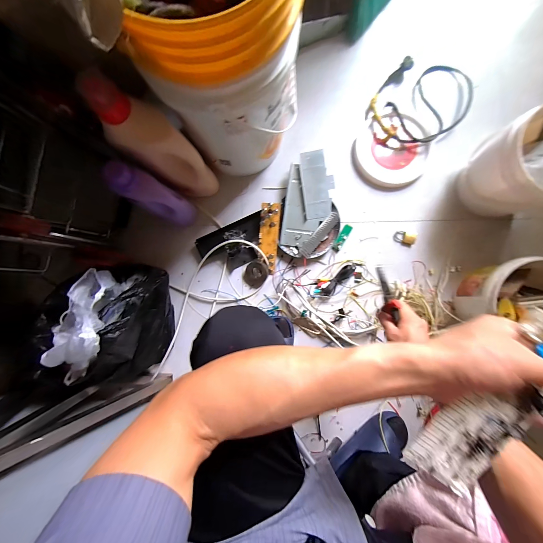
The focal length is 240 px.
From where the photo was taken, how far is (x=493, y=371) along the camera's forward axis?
0.667 feet

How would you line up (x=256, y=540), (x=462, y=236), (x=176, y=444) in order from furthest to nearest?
1. (x=462, y=236)
2. (x=256, y=540)
3. (x=176, y=444)

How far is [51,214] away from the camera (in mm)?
524

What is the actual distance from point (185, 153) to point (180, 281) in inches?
14.19

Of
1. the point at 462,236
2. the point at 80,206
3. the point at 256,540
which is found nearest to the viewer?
the point at 256,540

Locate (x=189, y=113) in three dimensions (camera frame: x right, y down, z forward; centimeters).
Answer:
(-15.9, -30.4, 46.8)

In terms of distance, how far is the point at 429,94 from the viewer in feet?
2.344

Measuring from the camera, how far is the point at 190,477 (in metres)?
0.193

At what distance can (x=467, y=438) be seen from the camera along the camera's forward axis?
239 mm

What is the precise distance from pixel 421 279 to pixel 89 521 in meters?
0.802

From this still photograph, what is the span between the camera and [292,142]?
0.798 meters

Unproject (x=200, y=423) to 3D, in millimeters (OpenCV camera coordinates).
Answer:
(-61, 131, 209)

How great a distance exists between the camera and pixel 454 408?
0.791 ft

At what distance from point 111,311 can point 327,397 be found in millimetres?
581

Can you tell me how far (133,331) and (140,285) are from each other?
10.9 cm

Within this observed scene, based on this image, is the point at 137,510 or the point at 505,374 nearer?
the point at 137,510

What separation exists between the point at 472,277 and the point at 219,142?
2.442 feet

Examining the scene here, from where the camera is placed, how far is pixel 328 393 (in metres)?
0.226

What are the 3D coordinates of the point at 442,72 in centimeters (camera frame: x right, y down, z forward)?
(48.5, -56.4, 68.7)

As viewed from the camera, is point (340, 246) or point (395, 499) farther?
point (340, 246)

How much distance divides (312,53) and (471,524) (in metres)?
1.079

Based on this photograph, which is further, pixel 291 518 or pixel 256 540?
pixel 291 518

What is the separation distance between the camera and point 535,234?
0.682 metres
